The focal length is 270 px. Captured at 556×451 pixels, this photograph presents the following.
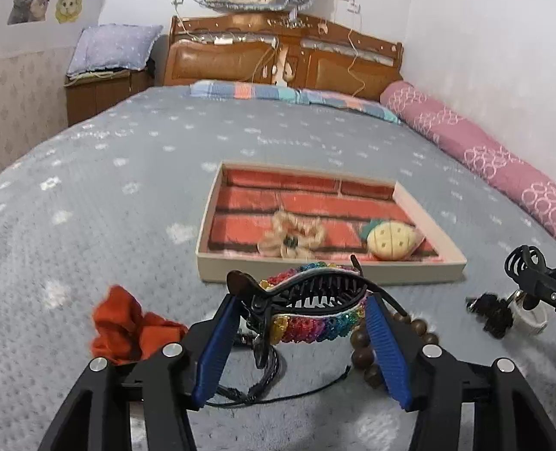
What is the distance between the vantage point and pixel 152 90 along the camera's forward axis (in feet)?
4.532

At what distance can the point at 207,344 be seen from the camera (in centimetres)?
7.6

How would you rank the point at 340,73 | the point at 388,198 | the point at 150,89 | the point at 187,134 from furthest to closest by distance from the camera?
1. the point at 340,73
2. the point at 150,89
3. the point at 187,134
4. the point at 388,198

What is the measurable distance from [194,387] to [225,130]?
0.772m

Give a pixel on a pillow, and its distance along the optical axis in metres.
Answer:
(113,48), 1.241 metres

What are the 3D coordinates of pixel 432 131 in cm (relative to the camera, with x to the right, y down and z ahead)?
(79.3, -50.3, 115.8)

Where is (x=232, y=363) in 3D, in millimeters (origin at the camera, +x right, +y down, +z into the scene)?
(-38, 109, 190)

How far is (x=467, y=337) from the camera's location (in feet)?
0.729

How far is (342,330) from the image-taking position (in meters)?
0.114

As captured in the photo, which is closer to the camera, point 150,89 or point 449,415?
point 449,415

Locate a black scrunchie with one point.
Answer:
(491,310)

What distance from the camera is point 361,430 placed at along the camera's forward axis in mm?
147

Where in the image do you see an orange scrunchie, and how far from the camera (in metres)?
(129, 332), 0.161 metres

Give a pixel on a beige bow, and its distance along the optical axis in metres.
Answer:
(293,239), 0.299 metres

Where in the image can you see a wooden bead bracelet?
(366, 347)

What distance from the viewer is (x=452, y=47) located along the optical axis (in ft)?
3.631

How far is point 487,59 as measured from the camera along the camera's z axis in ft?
2.840

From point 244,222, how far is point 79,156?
1.595 feet

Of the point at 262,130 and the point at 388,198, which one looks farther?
the point at 262,130

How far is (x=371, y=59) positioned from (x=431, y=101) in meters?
0.676

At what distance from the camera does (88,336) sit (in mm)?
176

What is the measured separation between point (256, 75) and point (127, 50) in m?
0.939

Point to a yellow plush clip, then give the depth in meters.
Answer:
(390, 241), 0.298 meters
